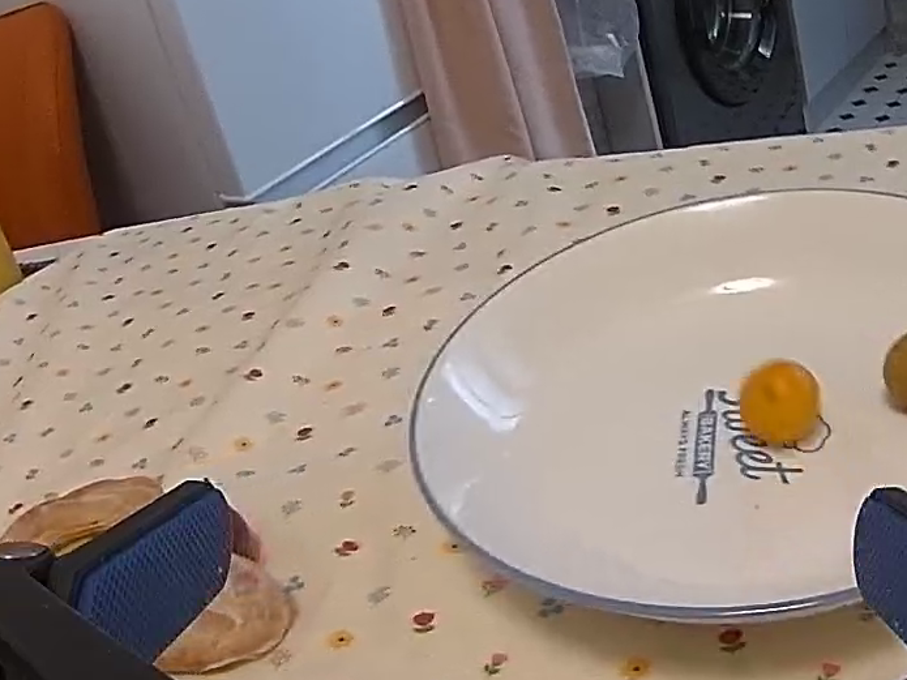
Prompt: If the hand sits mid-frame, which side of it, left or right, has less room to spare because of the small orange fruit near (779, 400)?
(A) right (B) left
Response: (A)

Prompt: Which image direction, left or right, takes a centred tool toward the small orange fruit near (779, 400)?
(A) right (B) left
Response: (A)

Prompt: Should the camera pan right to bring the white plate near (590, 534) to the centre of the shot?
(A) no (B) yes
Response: (B)

